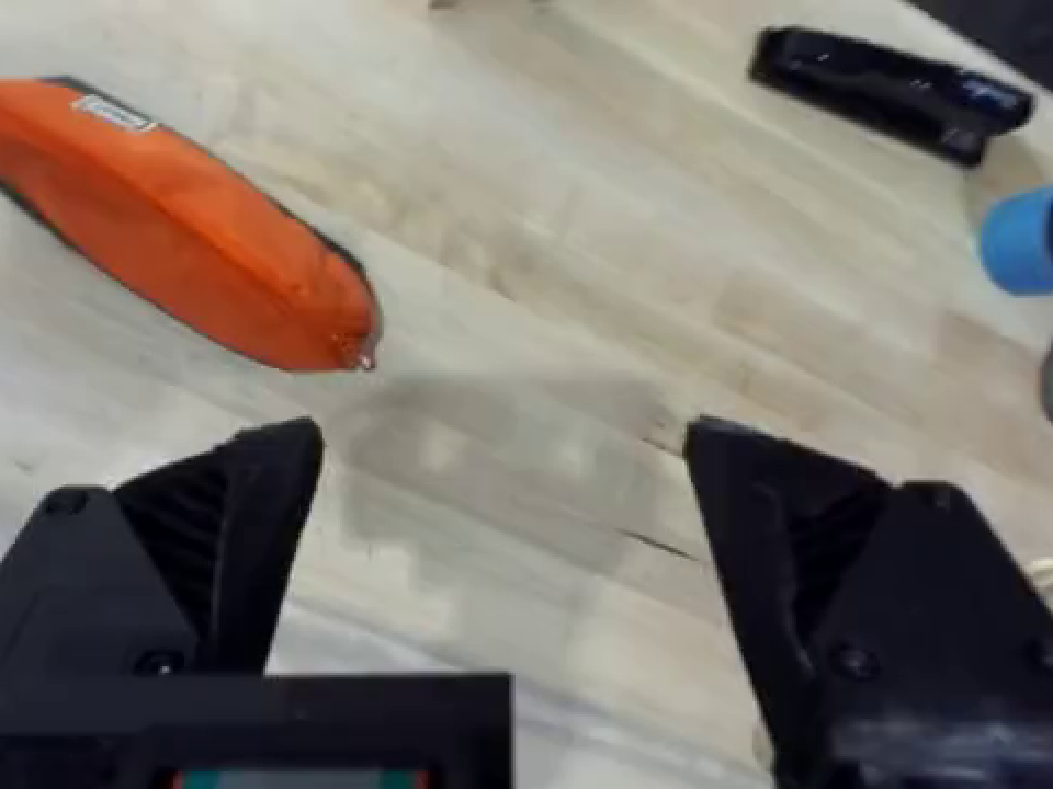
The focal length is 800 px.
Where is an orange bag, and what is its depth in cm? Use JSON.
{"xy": [110, 178], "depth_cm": 38.3}
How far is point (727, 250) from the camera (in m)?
0.539
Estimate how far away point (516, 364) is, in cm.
51.3
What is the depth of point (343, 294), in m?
0.431
